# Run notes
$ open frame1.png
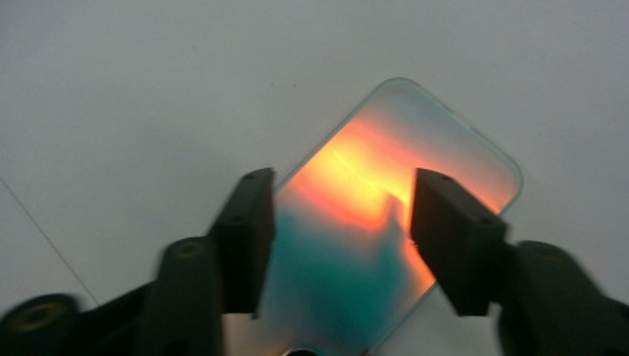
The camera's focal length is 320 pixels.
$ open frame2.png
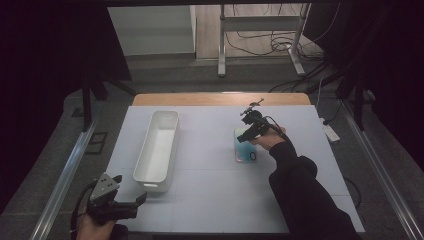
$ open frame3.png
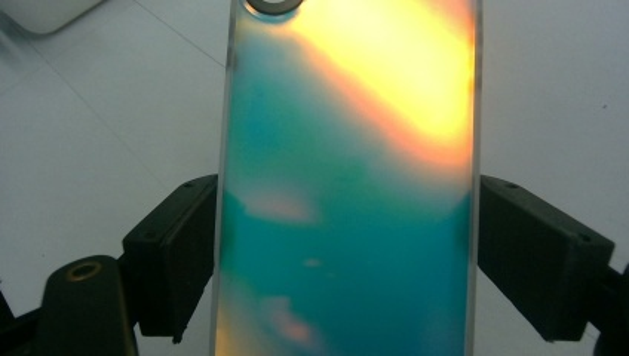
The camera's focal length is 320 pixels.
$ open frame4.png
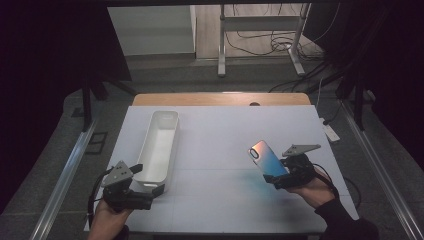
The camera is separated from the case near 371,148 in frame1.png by 0.15 m.
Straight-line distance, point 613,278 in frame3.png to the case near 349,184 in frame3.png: 0.06 m.
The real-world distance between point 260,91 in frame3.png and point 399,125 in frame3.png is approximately 0.04 m.
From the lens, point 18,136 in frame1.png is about 0.17 m away.
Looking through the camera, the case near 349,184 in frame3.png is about 0.08 m away.
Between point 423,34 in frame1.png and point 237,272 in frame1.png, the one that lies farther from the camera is point 423,34 in frame1.png.
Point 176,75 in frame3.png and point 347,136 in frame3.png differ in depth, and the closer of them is point 347,136 in frame3.png.
